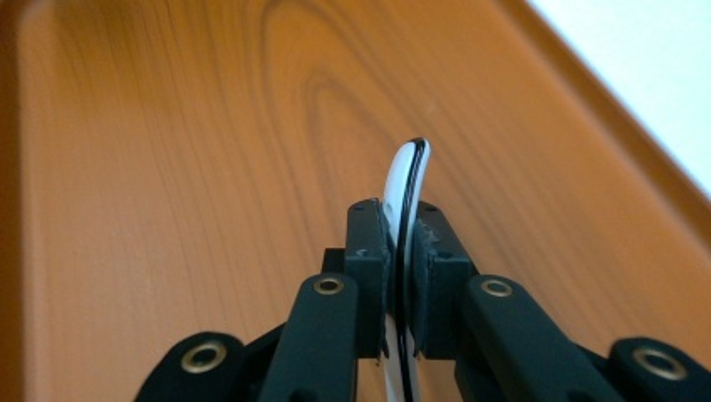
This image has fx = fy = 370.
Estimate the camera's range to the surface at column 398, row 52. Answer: I'd say 19.3 cm.
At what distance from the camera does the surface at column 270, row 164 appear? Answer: Roughly 16.6 cm from the viewpoint.
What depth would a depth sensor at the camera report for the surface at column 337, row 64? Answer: 19.1 cm, roughly.
